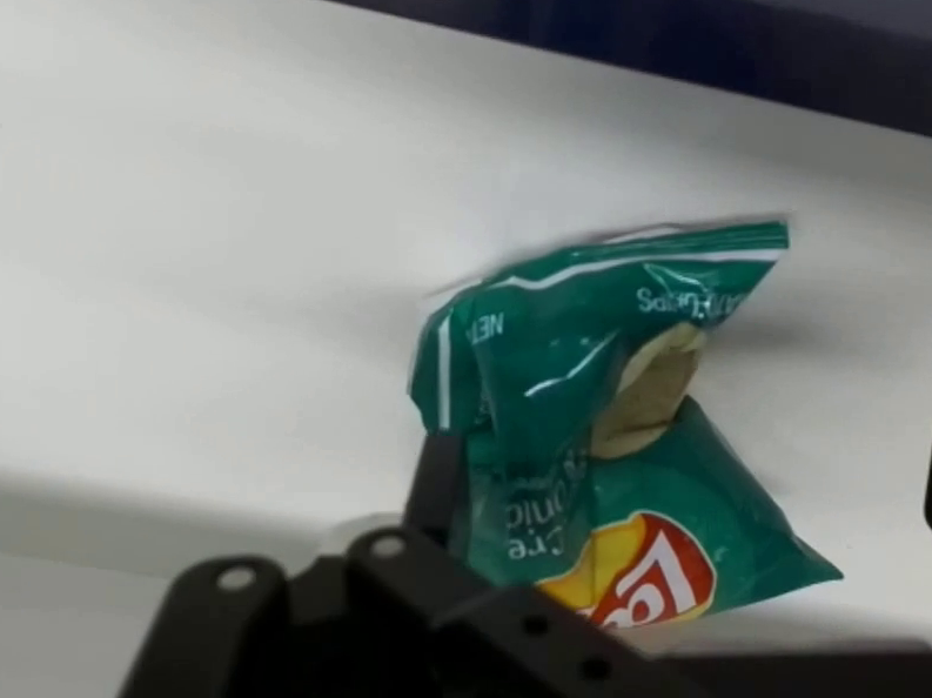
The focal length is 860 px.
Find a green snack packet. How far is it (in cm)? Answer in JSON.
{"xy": [625, 515], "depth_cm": 20.9}
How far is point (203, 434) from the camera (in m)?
0.310
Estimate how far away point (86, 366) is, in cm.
28.6
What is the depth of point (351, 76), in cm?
19.3
